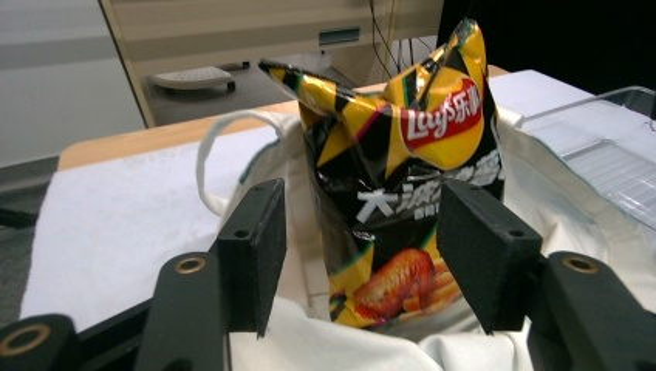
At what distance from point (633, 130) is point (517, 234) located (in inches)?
22.85

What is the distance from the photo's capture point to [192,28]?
50.21 inches

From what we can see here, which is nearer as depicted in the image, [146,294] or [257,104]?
[146,294]

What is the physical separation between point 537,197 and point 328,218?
0.179 meters

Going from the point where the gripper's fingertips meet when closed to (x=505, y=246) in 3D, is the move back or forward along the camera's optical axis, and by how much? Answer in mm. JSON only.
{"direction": "back", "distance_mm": 44}

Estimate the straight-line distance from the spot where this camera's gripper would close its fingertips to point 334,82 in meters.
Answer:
0.084

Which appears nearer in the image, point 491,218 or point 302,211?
point 491,218

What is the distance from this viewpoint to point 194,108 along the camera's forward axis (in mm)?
1730

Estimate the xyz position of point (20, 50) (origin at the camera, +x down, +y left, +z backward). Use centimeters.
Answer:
(-42.8, 97.1, -105.5)

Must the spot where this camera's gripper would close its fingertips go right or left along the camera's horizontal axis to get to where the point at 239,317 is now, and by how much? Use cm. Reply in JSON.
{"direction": "left", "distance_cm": 2.9}

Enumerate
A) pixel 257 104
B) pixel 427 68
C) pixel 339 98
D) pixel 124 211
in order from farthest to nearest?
1. pixel 257 104
2. pixel 124 211
3. pixel 427 68
4. pixel 339 98

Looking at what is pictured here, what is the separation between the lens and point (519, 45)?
1361 mm

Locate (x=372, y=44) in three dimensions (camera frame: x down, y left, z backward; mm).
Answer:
(-736, -227, -1739)

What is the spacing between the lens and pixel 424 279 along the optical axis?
0.668 feet

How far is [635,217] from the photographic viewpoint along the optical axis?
0.346 meters

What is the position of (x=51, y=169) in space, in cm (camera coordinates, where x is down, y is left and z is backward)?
(-6.4, 106.5, -128.1)

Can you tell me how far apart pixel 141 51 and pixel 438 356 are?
1431 mm

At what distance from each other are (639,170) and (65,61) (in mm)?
1508

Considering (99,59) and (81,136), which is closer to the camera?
(99,59)

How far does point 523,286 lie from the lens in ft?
0.233

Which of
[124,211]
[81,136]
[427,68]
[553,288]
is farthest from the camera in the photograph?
[81,136]

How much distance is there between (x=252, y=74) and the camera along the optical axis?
2.079 metres

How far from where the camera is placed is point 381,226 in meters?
0.186

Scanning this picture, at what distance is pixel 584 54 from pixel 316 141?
1396mm

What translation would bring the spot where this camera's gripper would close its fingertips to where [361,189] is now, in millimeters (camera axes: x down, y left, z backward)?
(-6, -8, -67)

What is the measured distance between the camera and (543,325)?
0.066m

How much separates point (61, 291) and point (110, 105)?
1244 mm
